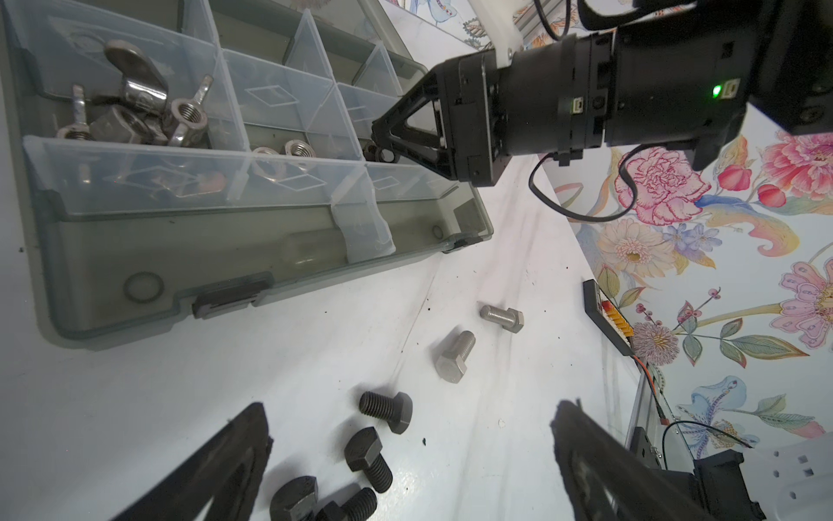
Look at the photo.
To come at the silver screw near 507,317 from its side facing the gripper, should you approach it from its left or right, in the camera's view?
left
In a 180-degree rotated copy of this photo, is the gripper to the left of the silver screw near 507,317?
no
Rotating the image by a full turn, which half holds the grey organizer box near 169,234, left or right?
left
Pulled directly away from the camera, would the silver screw near 507,317 lead the way ahead of the black screw near 391,409?
yes
If pixel size alone were used to judge real size, would that method overestimate or underestimate the black screw near 391,409 relative to the silver screw near 507,317?
overestimate
